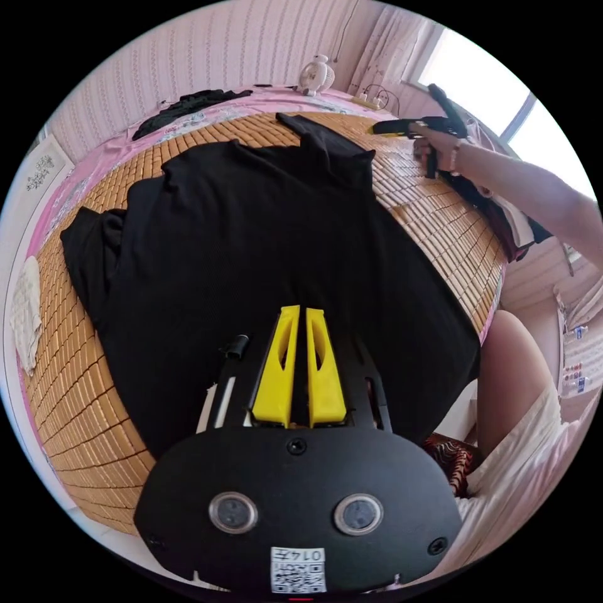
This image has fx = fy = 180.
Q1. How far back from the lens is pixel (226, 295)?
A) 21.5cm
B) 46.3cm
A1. A) 21.5cm

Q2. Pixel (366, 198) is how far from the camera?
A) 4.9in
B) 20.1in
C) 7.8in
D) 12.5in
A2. D) 12.5in

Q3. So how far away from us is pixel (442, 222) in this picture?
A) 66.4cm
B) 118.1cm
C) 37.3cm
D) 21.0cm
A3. C) 37.3cm

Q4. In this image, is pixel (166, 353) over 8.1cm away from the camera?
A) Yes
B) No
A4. A) Yes

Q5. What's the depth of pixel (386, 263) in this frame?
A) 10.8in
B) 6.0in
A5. A) 10.8in

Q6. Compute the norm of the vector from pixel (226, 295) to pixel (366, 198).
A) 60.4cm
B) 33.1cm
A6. B) 33.1cm

